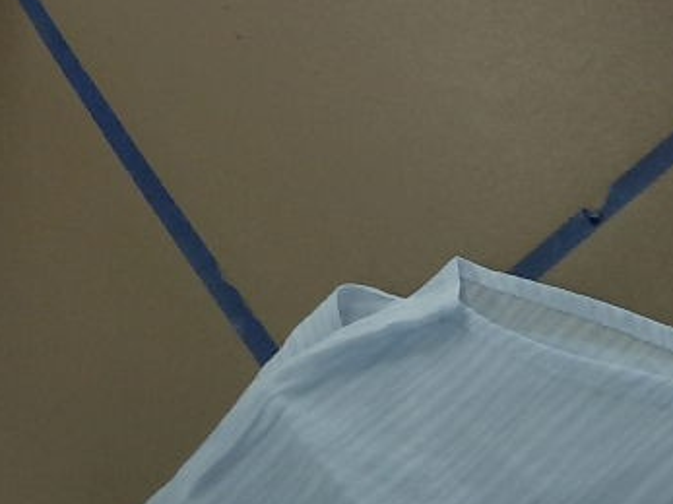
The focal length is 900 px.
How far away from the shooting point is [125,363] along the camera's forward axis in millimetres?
372

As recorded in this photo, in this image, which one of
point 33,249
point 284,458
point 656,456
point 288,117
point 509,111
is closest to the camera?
point 656,456

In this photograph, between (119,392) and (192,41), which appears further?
(192,41)

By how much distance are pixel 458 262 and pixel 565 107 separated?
7.5 centimetres

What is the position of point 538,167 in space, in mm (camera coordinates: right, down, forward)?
(76, -32, 334)

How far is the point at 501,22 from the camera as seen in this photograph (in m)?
0.369

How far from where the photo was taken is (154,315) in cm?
37.6

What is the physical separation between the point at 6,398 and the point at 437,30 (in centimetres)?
24.0

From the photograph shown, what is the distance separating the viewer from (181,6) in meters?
0.447

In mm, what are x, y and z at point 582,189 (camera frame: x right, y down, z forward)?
(90, -23, 324)

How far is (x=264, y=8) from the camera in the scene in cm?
42.5

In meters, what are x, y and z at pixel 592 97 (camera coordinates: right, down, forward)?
(0.098, -0.059, 0.338)

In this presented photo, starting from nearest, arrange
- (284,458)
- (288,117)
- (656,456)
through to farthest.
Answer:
(656,456) → (284,458) → (288,117)

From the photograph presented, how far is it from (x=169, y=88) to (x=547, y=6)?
17.9 cm

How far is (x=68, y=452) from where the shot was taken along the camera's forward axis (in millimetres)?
365

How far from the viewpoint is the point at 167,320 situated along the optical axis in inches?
14.68

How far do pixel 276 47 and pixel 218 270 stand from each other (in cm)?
11.0

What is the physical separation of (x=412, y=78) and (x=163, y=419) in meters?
0.171

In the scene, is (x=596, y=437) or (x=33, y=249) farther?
(x=33, y=249)

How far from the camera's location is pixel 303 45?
406 millimetres

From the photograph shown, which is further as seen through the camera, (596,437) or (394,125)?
(394,125)

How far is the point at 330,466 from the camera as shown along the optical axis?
31.5 centimetres

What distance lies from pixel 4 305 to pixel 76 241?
0.140 ft
